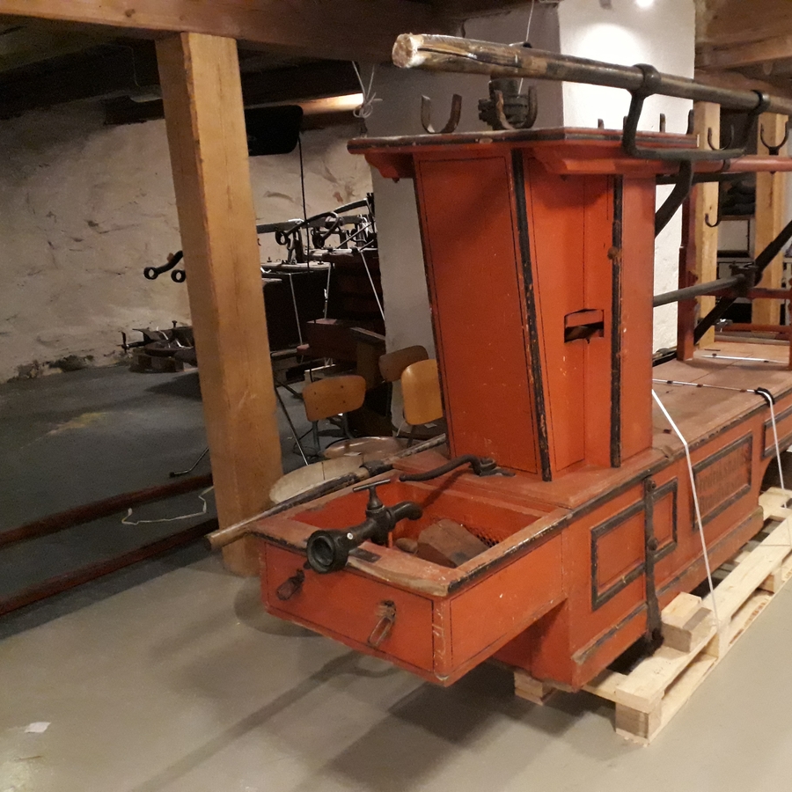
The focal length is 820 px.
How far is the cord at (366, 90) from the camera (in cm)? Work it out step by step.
Edge pixels: (355, 62), (355, 117)
Physical size ≈ 25.0 cm
Size in the image = 117 - 62 = 55 px
Depth = focal length × physical size / size in the image = 820 × 25.0 / 55 = 372.7 cm
